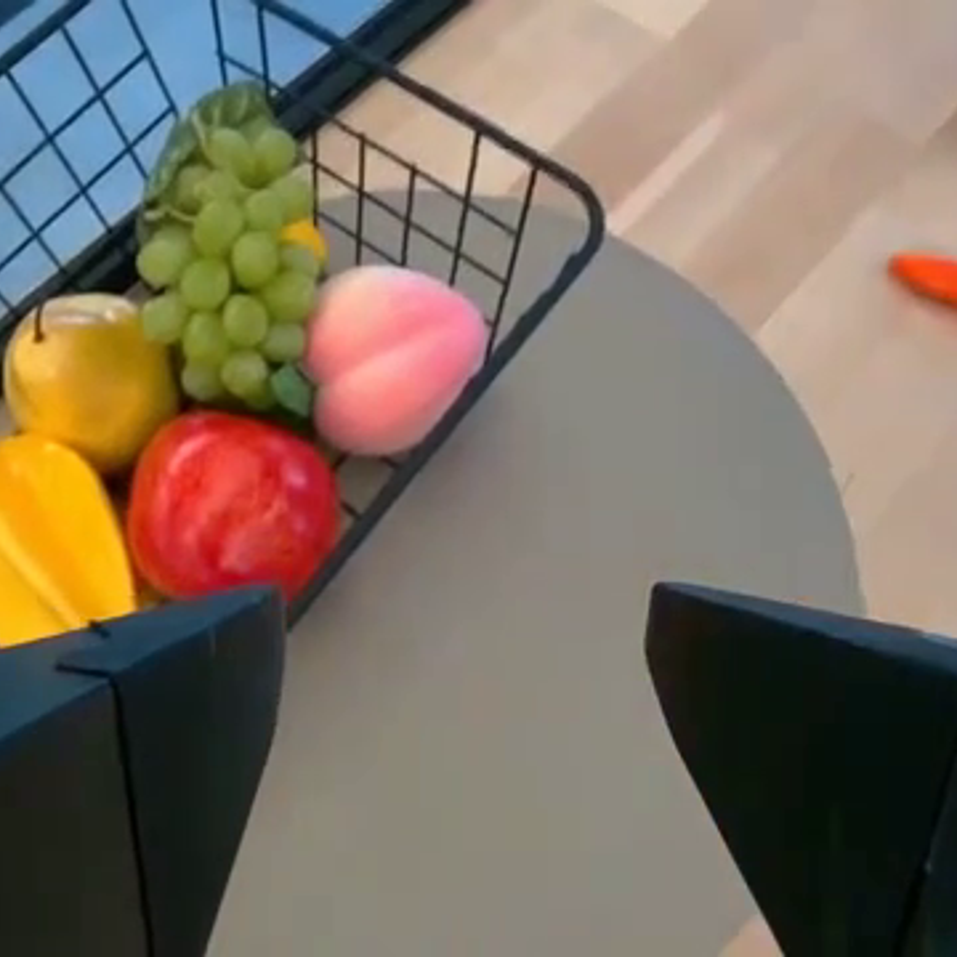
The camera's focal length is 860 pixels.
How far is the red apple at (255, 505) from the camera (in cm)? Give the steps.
True span ≈ 7.8 cm
Edge pixels: (128, 505), (338, 505)
Apparent span = 338 - 128 = 210 px
Distance = focal length * true span / apparent span = 860 * 7.8 / 210 = 31.9 cm
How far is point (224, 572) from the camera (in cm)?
30.8
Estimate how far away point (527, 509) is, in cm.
38.2
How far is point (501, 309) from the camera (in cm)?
41.2
